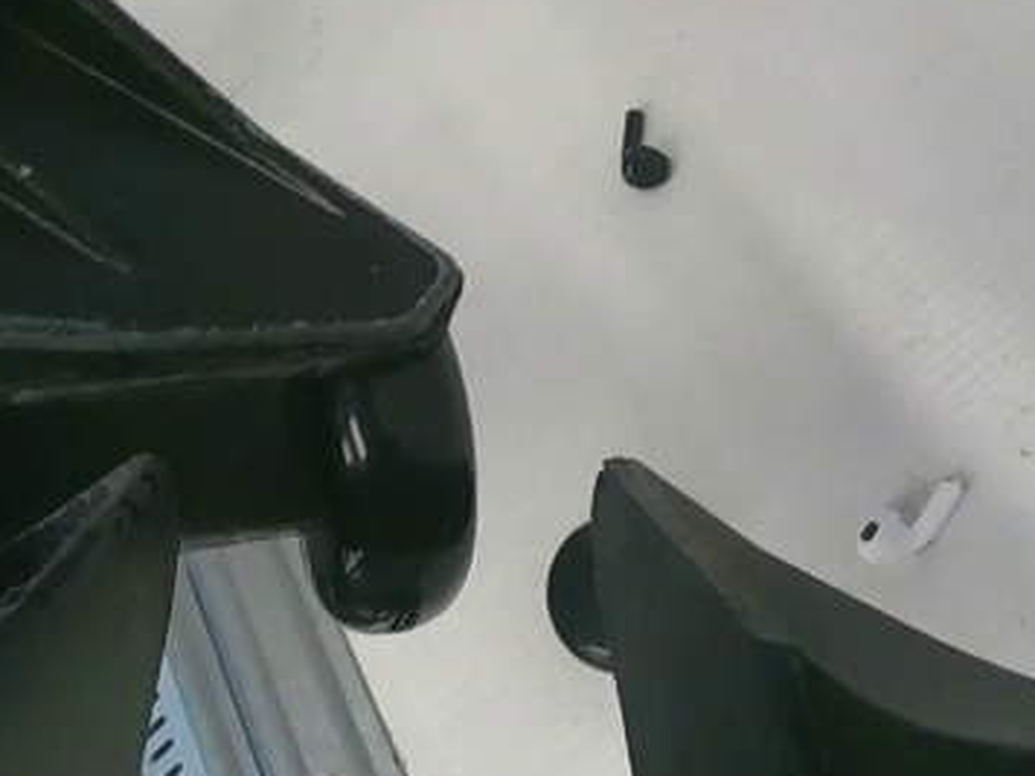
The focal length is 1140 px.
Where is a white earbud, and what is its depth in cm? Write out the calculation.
Position in the image: (888, 536)
Edge pixels: (858, 552), (959, 501)
Apparent size = √((959 − 858)² + (552 − 501)²) = 113 px
Physical size ≈ 3.1 cm
Depth = focal length × physical size / apparent size = 1140 × 3.1 / 113 = 31.3 cm
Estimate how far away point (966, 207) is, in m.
0.329
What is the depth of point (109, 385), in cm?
12.8
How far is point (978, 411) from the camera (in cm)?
31.5
